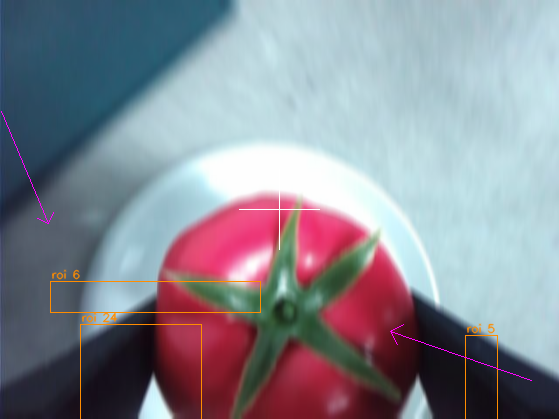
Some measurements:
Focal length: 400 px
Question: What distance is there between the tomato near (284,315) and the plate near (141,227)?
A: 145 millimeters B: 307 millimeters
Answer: A

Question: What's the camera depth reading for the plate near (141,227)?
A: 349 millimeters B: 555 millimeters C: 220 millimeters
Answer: C

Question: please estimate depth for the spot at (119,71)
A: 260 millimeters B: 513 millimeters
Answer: A

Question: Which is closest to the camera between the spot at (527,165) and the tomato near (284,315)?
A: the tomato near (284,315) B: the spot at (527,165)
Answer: A

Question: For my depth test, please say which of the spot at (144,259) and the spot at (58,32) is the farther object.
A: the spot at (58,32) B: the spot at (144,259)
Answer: A

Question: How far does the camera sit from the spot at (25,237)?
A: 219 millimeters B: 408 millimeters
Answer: A

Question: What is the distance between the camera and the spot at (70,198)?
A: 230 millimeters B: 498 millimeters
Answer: A

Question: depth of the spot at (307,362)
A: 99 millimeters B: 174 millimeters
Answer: A

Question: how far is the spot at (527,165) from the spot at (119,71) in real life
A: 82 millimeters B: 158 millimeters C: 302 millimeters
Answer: C

